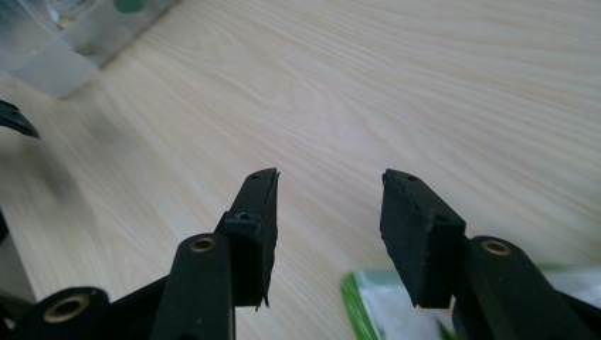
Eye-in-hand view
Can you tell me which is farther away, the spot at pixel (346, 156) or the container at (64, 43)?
the container at (64, 43)

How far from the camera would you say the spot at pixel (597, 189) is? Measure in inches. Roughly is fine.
6 in

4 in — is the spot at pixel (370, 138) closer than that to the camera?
nope

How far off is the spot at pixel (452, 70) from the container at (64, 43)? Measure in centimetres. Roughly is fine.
35 cm

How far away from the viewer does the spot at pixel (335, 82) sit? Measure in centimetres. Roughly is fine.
24 cm

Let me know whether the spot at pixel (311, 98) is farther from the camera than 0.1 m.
yep

